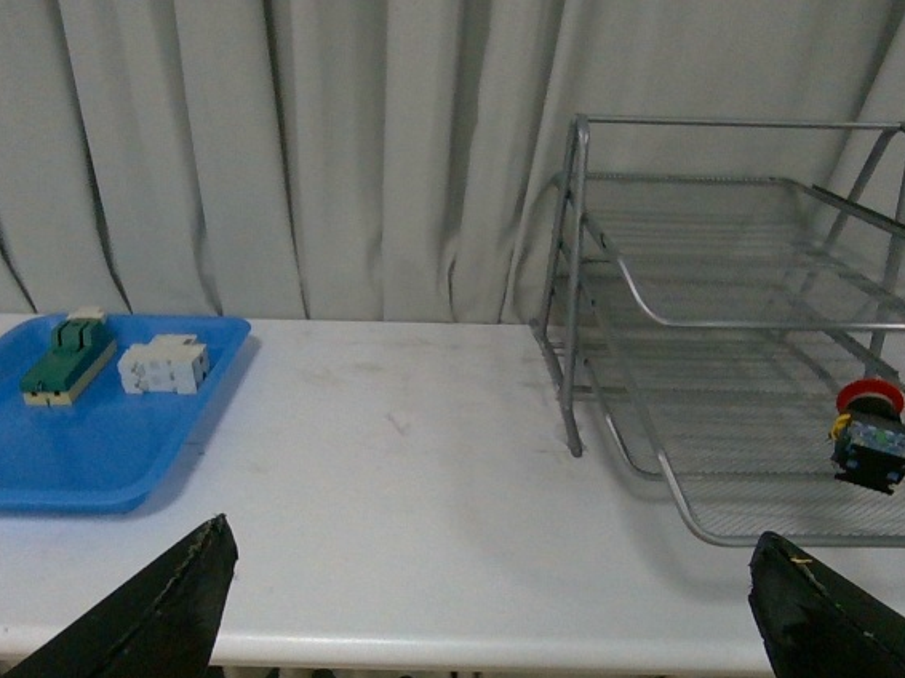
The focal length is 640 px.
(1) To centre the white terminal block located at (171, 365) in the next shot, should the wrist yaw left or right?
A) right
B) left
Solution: B)
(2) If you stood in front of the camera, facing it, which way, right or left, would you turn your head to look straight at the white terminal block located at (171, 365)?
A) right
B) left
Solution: A)
